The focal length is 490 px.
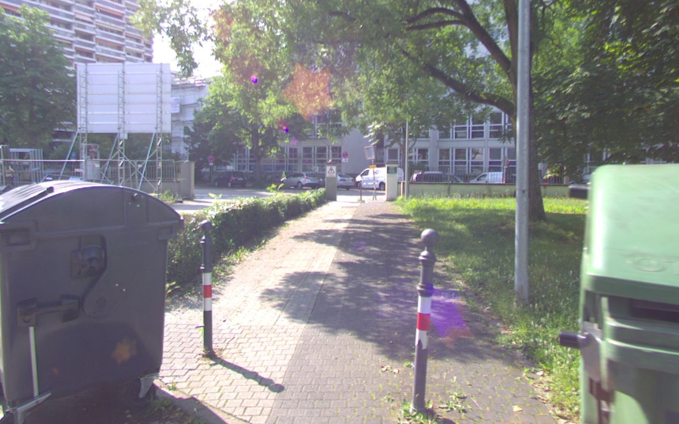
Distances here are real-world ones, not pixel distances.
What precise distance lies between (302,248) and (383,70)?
141 inches

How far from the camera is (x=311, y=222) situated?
13.5 metres

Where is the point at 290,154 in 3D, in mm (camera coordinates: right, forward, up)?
(-5490, 54937, 6343)

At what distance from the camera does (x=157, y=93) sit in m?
24.0

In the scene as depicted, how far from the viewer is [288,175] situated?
59850 mm

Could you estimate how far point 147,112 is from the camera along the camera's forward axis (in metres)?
24.1

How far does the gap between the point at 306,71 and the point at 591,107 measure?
427 inches

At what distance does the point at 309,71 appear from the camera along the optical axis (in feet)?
27.0

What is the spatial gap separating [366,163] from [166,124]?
32.5 meters

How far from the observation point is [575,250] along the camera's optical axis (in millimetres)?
9706

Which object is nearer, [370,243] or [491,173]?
[370,243]

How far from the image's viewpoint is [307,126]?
1280 centimetres

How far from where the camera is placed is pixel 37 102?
30502mm

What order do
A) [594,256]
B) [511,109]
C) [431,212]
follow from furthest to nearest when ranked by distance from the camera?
[431,212]
[511,109]
[594,256]

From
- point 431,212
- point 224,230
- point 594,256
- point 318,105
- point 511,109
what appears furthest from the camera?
point 431,212

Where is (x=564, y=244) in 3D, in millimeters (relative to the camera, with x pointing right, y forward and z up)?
(4404, 10008, -614)

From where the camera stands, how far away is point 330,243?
10.5m

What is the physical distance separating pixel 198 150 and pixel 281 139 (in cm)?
1027

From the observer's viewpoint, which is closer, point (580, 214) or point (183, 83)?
point (580, 214)

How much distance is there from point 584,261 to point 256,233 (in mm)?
5499

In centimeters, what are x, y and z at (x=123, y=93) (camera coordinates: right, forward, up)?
(-1090, 2411, 581)

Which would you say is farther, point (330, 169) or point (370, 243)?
point (330, 169)

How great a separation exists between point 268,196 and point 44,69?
2159cm
